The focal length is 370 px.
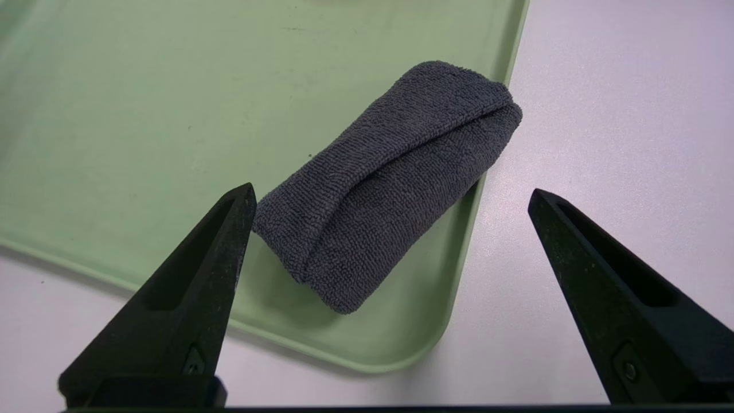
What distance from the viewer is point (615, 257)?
8.9 cm

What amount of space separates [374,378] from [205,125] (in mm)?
151

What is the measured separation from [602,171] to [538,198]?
0.358 ft

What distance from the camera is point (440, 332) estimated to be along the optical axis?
15.9 cm

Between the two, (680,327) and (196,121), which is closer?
(680,327)

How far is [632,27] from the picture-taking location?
0.730ft

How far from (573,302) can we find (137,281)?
17.6 cm

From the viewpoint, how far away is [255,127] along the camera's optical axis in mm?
193

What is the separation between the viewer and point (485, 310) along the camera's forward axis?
174 millimetres

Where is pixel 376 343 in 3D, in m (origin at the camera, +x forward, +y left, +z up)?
(0.166, -0.005, -0.061)

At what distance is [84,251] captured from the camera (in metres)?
0.172

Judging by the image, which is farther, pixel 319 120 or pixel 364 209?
pixel 319 120

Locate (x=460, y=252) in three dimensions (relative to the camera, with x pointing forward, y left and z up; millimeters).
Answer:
(170, -43, -20)

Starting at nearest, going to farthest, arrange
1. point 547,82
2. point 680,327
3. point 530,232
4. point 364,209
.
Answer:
1. point 680,327
2. point 364,209
3. point 530,232
4. point 547,82

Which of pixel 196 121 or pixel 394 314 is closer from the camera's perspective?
pixel 394 314

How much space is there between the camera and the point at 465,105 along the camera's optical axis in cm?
15.0

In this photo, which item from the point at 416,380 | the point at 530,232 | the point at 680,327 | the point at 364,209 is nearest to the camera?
the point at 680,327

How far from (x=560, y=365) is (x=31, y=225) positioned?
257mm

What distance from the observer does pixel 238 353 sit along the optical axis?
0.543 feet

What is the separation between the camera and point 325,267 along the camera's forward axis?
0.429 feet

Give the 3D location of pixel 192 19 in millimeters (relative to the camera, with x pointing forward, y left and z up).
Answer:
(210, 100, 108)

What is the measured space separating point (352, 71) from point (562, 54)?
124 millimetres

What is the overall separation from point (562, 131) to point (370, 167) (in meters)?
0.131
